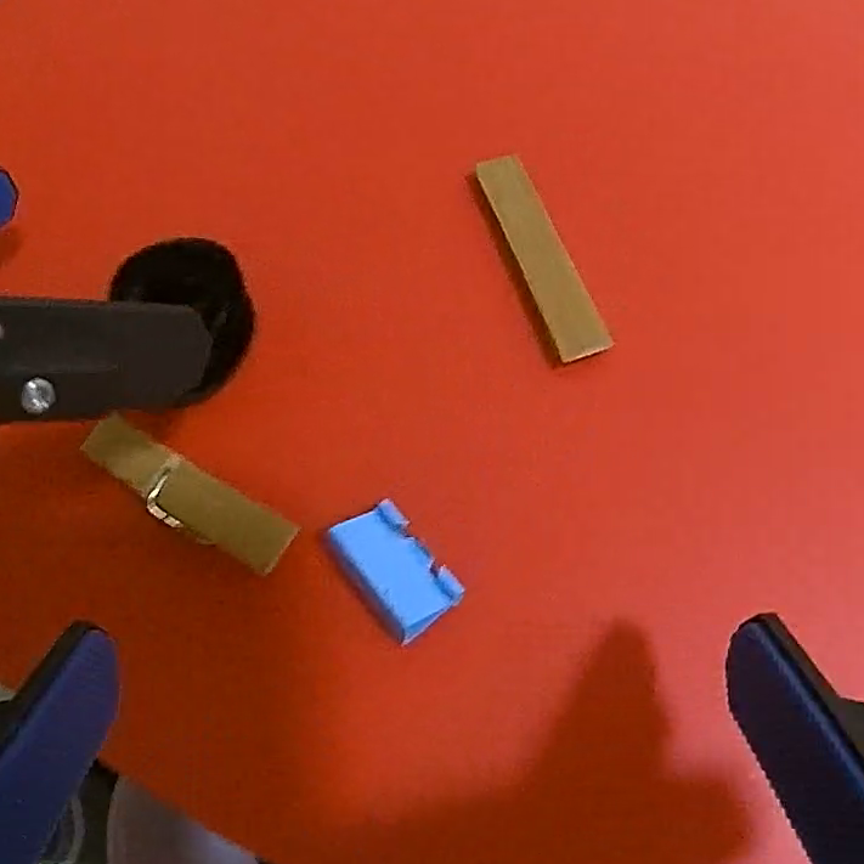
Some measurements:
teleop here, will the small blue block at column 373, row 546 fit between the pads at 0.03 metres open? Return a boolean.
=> True
